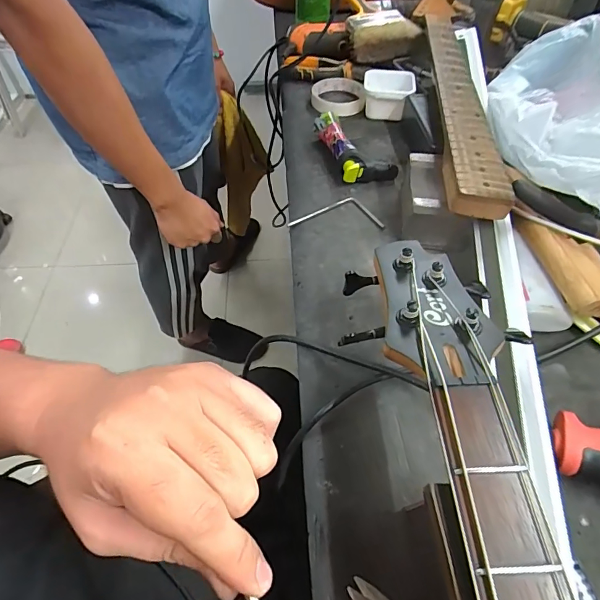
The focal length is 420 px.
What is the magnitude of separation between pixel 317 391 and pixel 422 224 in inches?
8.38

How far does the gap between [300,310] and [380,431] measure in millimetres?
141

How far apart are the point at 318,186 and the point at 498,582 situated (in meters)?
0.45

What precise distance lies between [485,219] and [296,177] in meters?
0.25

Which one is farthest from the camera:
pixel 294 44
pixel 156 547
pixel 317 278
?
pixel 294 44

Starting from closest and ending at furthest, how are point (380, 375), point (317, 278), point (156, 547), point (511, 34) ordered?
point (156, 547) < point (380, 375) < point (317, 278) < point (511, 34)

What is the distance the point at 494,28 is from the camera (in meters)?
0.66

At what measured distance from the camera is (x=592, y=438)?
12.12 inches

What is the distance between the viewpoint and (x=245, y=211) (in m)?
1.14

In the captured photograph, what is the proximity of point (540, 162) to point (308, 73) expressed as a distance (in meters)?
0.43

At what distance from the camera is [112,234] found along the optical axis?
182.4 centimetres

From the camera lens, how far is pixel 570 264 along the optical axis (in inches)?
15.23

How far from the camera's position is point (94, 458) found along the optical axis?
0.553 ft

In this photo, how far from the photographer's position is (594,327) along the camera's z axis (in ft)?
1.27

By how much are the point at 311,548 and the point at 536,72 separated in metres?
0.58

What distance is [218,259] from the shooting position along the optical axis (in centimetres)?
140.4

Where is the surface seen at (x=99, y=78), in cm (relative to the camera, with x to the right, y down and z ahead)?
(-21.4, -23.7, 45.1)

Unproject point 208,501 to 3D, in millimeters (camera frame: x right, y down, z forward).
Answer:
(-36, 79, 167)

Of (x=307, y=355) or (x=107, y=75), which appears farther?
(x=107, y=75)

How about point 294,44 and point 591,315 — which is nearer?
point 591,315

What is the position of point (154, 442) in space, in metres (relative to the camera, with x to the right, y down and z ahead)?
(-0.060, 0.058, 0.173)

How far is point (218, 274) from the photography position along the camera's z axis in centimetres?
144.5

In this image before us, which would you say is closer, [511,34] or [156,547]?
[156,547]
